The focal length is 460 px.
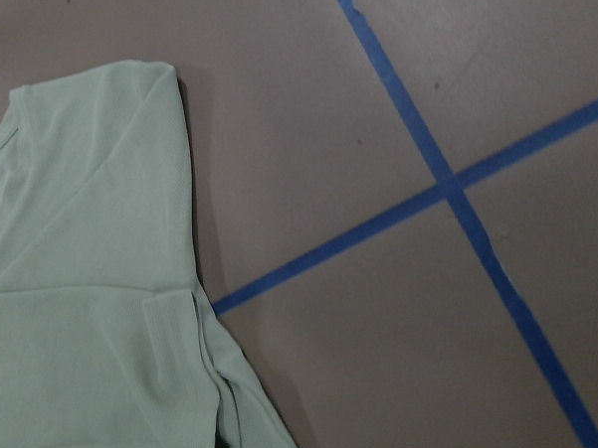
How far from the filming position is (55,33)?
42.2 centimetres

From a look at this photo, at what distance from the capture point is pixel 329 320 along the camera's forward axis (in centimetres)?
28.0

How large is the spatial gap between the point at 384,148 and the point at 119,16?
0.875 ft

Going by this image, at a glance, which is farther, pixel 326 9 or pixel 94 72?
pixel 94 72

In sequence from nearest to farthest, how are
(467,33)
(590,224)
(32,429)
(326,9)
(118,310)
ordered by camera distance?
(590,224) < (467,33) < (326,9) < (118,310) < (32,429)

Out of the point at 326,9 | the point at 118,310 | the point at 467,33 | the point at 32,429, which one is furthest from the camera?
the point at 32,429

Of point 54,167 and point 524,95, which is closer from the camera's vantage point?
point 524,95

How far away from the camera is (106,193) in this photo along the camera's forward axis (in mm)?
368

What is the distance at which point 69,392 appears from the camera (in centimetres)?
36.1

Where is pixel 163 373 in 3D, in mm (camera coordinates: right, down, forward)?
(-92, 102, 313)

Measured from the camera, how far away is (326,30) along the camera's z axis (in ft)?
0.991

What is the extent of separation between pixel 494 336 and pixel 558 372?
0.033 metres

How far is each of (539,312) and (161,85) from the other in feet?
0.961

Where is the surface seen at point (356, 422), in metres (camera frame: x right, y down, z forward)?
(0.033, 0.115, 0.267)

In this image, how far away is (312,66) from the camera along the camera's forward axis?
30.4cm

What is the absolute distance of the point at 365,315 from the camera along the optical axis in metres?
0.271

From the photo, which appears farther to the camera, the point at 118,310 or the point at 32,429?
the point at 32,429

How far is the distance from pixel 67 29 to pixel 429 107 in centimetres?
34.2

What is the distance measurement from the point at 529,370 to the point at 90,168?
0.347 metres

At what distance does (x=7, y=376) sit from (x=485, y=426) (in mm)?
382

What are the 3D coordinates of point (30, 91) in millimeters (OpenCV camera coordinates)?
(-249, -123, 421)

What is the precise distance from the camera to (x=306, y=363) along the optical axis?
0.283 m

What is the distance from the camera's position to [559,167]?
236mm
